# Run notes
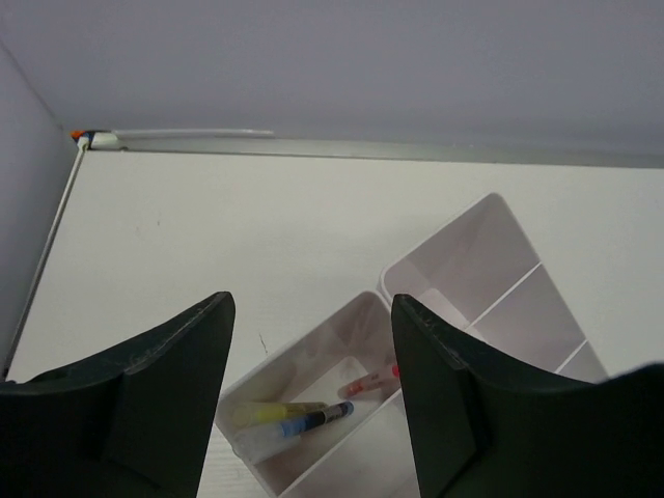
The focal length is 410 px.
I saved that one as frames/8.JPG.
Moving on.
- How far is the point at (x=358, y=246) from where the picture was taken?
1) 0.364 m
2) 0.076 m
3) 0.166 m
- 1
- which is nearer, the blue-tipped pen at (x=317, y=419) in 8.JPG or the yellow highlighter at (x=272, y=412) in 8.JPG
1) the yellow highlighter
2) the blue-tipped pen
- 1
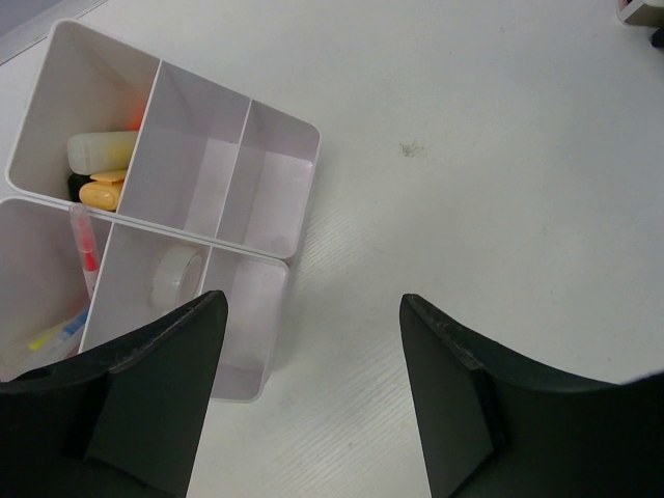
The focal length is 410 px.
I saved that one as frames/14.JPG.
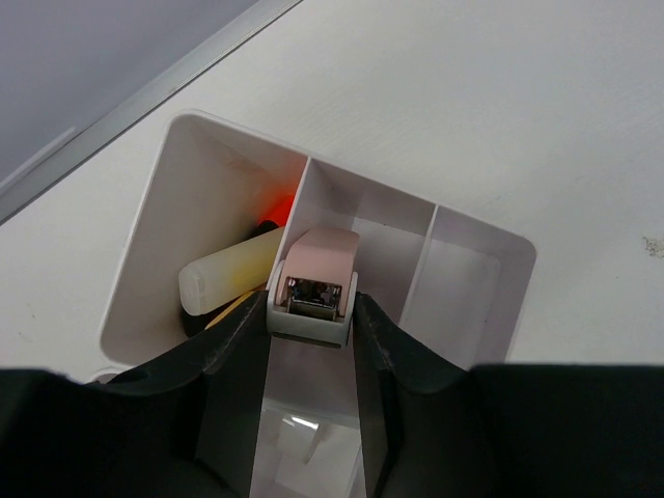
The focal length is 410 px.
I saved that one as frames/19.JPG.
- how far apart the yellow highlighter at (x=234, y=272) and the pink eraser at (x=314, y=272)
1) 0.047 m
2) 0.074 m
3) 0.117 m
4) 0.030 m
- 1
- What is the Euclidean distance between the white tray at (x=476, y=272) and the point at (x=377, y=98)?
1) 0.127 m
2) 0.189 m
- 1
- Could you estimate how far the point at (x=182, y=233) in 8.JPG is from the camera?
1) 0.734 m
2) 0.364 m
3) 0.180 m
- 2
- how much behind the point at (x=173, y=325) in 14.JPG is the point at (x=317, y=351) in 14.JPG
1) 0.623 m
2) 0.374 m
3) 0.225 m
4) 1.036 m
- 3
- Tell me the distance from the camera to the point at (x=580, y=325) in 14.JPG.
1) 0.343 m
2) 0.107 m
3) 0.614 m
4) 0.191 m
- 1
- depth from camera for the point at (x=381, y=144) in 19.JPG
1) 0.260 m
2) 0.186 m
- 1
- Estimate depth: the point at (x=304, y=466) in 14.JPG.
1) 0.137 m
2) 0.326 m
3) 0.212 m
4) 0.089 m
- 2
